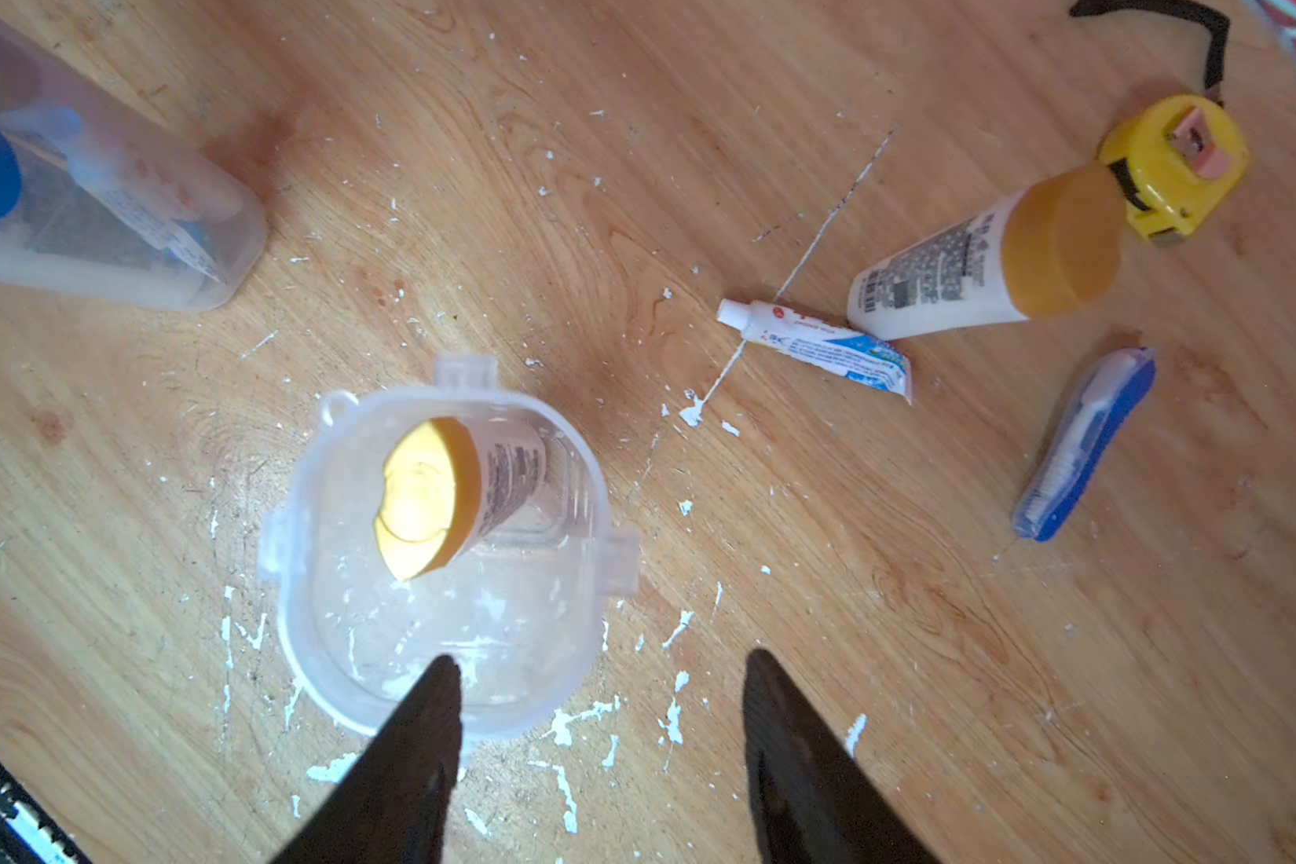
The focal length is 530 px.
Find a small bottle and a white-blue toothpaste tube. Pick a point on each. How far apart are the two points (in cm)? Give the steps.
Small bottle: at (1021, 263), depth ≈ 16.6 cm
White-blue toothpaste tube: at (843, 351), depth ≈ 25.5 cm
Gap across the image ≈ 2.6 cm
Depth gap = 25.5 - 16.6 = 8.9 cm
Total distance = √(gap across the image² + depth gap²) = √(2.6² + 8.9²) = 9.3 cm
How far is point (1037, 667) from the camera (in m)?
0.27
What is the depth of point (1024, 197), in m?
0.17
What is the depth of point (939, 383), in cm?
27.4
